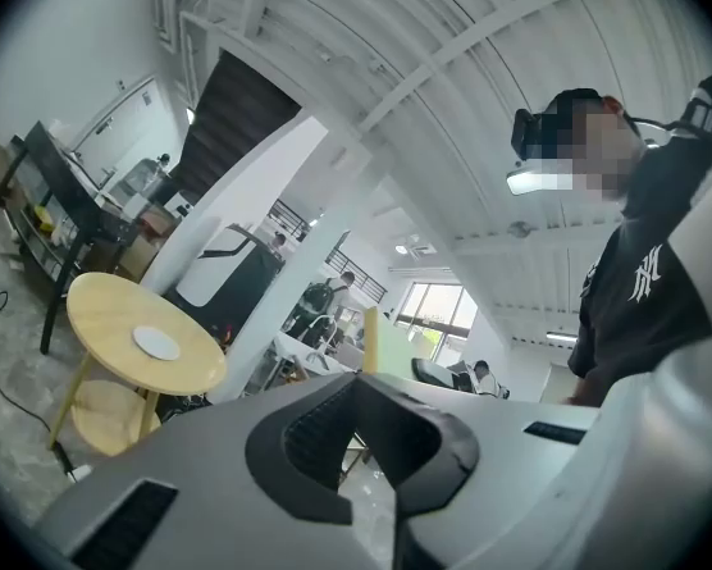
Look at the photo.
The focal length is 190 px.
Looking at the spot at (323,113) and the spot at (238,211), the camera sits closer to the spot at (323,113).
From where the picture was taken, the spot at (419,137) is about 5.0 ft away.
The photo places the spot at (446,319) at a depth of 21.1 ft.
